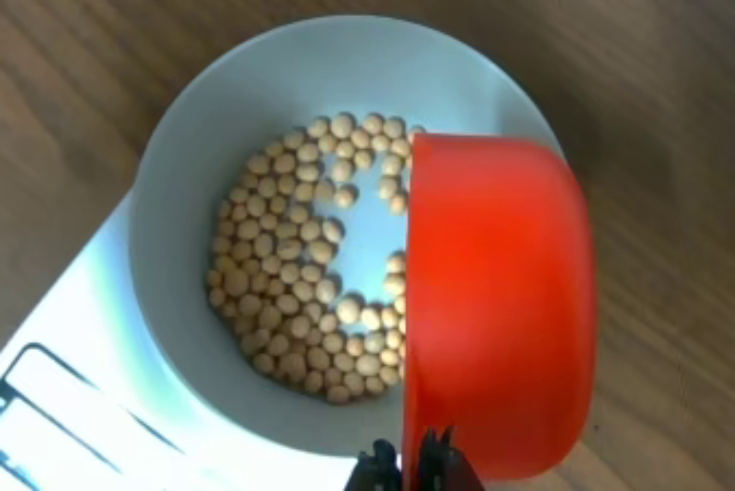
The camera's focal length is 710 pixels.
How wide should I open the fingers to get around the red plastic scoop, in centimeters? Return JSON. Answer: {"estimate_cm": 3.0}
What's the overall length of the red plastic scoop, in centimeters? Return JSON. Answer: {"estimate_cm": 5.7}
I'd like the distance from the camera to the bowl at 332,64. I need it in centimeters. Return JSON. Answer: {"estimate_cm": 20.9}
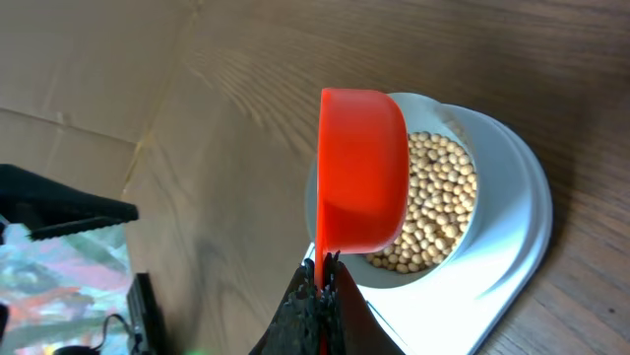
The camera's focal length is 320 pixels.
I'd like the distance from the camera to the bowl. I need it in centimeters. Return JSON. Answer: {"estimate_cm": 19.4}
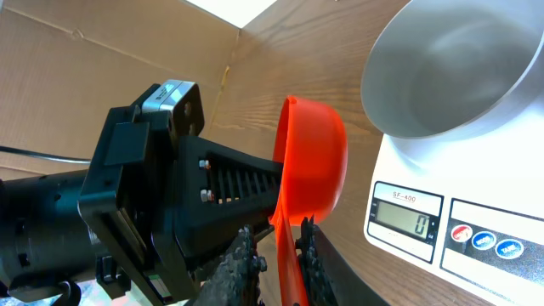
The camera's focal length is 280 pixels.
I'd like the distance from the camera to the red plastic scoop. I need it in centimeters. Return JSON. Answer: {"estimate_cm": 12.0}
